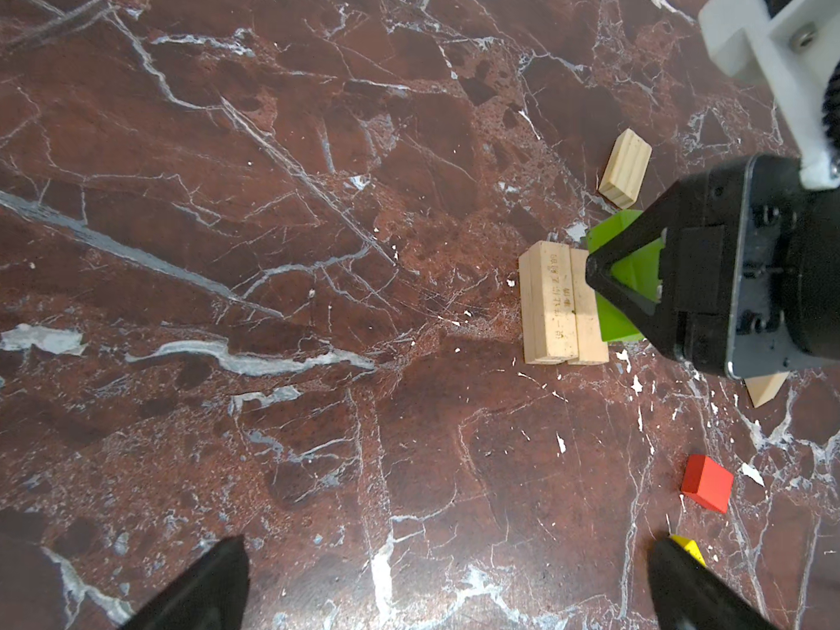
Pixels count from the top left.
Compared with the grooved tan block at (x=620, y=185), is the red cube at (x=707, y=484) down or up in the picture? Down.
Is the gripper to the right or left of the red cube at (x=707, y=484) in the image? Left.
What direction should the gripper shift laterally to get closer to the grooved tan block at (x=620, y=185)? Right.
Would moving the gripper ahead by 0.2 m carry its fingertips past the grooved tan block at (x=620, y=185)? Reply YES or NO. NO.
